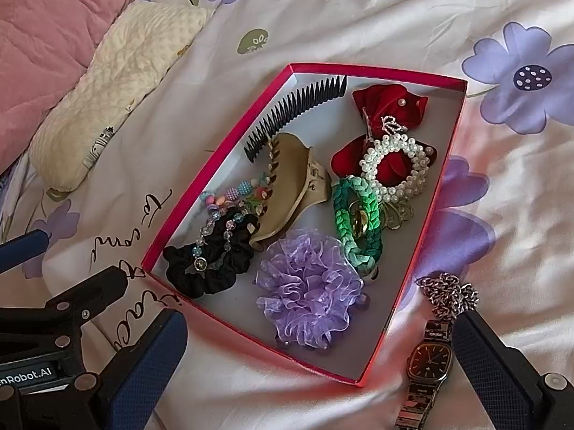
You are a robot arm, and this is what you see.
Prompt: If I nudge the purple scrunchie closer to the watch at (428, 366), which way does it travel in the photo, right or left?
Response: right

Prompt: To widen the gap between the watch and the purple scrunchie, which way in the picture should the watch be slid, left or right?
Response: right

Prompt: If you spun the picture half a turn, which of the watch or the purple scrunchie would sit lower in the frame?
Response: the purple scrunchie

Prompt: If this photo were rotated 180 degrees, which would then sit nearer the bottom edge, the watch or the purple scrunchie?
Response: the purple scrunchie

